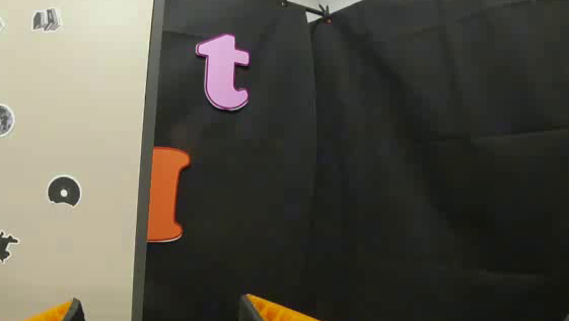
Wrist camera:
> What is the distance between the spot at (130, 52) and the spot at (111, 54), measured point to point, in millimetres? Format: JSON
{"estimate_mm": 29}
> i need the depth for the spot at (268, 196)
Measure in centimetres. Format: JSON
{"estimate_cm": 112.9}
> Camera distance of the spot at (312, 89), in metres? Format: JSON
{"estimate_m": 1.298}
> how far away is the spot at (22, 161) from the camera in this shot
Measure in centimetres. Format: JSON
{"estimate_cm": 31.8}
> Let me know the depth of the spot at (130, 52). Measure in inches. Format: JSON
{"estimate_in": 15.7}
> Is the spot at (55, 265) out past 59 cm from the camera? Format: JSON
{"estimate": false}
